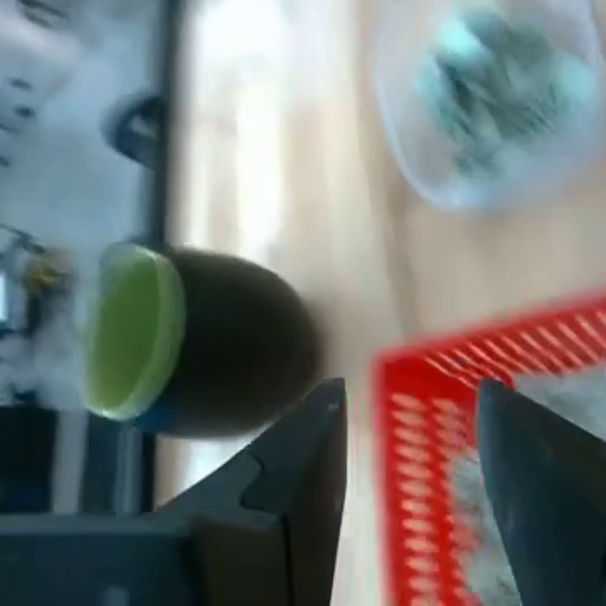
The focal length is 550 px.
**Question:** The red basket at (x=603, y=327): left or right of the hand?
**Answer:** right

